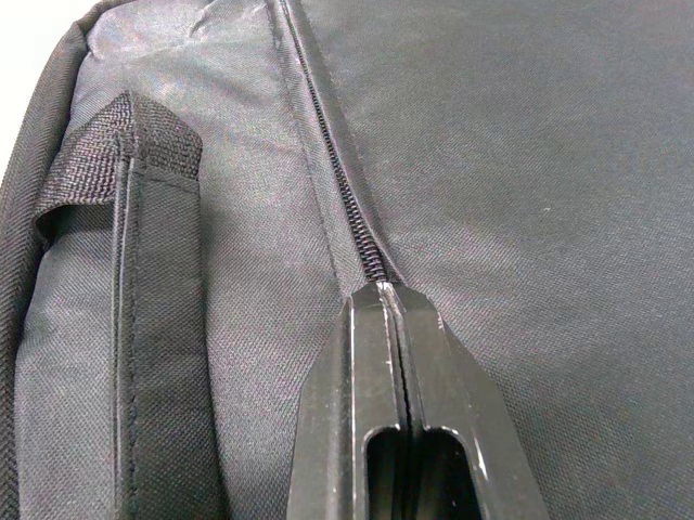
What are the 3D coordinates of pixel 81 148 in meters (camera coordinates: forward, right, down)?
(0.110, -0.068, -0.028)

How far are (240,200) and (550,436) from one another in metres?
0.098

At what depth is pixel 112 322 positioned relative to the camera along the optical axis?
0.091 m

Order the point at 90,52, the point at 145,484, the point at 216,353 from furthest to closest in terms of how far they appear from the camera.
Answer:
the point at 90,52 > the point at 216,353 > the point at 145,484

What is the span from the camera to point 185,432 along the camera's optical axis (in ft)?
0.276

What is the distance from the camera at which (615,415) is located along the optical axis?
9.1 cm

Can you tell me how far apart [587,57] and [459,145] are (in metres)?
0.067

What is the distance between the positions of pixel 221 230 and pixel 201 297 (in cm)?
2.4

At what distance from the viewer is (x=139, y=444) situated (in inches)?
3.11

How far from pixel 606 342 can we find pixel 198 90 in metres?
0.154

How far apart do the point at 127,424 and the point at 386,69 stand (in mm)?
134

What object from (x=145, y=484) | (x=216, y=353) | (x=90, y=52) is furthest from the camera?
(x=90, y=52)

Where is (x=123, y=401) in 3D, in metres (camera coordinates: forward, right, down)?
(0.082, -0.043, 0.027)

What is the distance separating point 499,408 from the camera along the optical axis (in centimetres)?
6.4

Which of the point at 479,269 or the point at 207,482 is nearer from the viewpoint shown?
the point at 207,482

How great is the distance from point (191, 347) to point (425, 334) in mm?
53

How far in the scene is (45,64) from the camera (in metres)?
0.186

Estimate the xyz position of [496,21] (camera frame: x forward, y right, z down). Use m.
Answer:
(0.168, 0.059, -0.093)

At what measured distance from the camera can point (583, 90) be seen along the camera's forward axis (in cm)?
14.3

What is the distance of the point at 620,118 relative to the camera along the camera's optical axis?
0.447 feet

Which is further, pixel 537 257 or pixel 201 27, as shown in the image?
pixel 201 27

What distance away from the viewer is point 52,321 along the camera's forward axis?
103 millimetres
